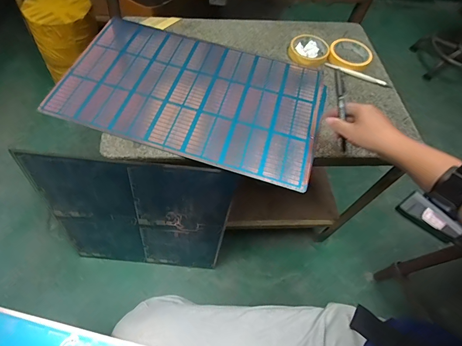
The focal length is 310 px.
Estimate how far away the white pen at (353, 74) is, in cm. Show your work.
Edges: (325, 63), (389, 86)
Physical size across the line of sight: about 15.5 cm
Size in pixels = sqrt((389 - 325)^2 + (86 - 63)^2) = 68 px
Depth = focal length * physical size / size in pixels = 310 * 15.5 / 68 = 70.7 cm
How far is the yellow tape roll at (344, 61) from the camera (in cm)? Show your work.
Edges: (328, 57), (373, 57)
Physical size across the line of sight: about 10.7 cm
Size in pixels = 373 - 328 = 45 px
Depth = focal length * physical size / size in pixels = 310 * 10.7 / 45 = 73.7 cm
